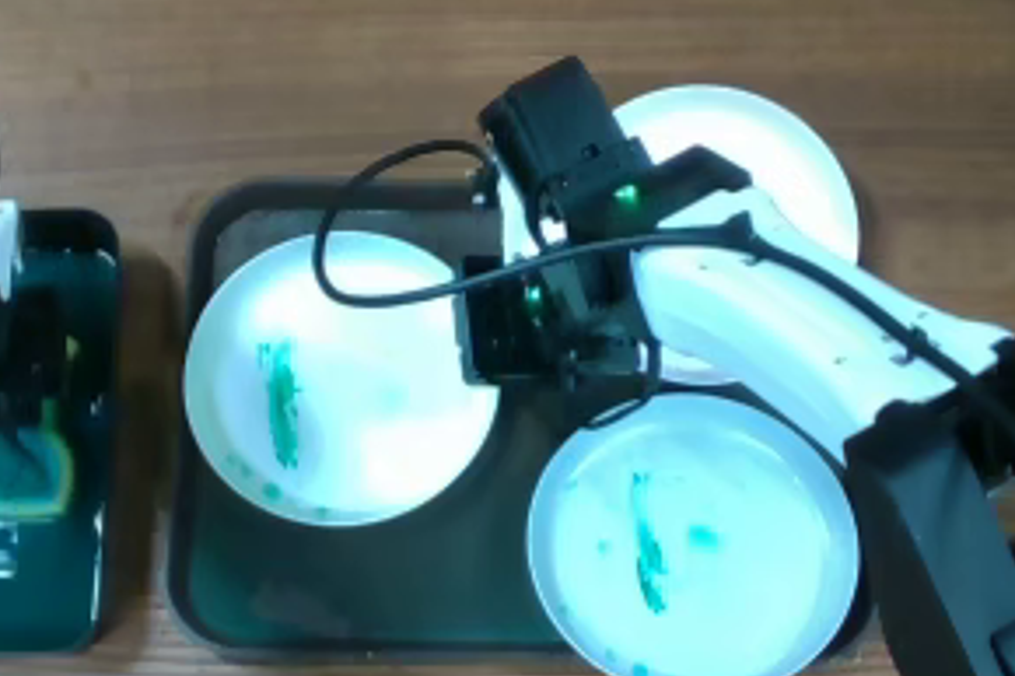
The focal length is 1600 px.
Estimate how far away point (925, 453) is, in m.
0.503
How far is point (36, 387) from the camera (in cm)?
82.6
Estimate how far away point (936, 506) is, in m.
0.503
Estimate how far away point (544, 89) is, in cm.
74.3
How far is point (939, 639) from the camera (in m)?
0.522
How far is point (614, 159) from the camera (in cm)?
74.5
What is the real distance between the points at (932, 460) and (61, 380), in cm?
48.4
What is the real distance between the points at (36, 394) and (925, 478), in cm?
49.0
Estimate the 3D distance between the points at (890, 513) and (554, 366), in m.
0.363
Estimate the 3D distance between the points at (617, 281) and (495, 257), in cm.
16.8
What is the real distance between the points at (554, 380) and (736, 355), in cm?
23.8
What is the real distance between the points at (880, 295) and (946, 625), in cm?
13.2
